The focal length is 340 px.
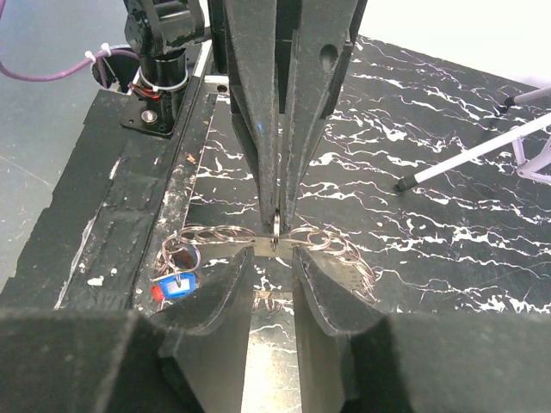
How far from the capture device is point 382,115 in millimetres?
567

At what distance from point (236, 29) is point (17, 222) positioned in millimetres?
366

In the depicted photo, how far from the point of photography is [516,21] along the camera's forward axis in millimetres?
644

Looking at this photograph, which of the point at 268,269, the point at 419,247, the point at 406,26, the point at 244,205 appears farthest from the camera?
the point at 406,26

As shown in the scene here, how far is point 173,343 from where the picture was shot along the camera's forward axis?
4.3 centimetres

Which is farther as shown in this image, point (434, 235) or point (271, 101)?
point (434, 235)

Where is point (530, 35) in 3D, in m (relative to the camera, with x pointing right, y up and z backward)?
(0.507, 0.347, -0.665)

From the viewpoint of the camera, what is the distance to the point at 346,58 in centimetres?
14.7

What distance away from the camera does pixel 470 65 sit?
27.59 inches

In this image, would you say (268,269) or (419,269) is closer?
(268,269)

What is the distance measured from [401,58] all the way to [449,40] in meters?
0.13

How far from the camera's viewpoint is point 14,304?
331 millimetres

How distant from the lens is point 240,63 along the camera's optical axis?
13.6 cm

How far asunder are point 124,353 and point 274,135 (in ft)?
0.41

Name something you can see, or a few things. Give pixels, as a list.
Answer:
- thin silver strip (275, 244)
- small metal keyring (275, 227)

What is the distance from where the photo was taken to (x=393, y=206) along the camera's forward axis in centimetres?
48.8

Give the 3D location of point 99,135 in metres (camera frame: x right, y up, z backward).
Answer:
(-0.229, 0.096, -0.434)

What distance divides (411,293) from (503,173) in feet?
1.01
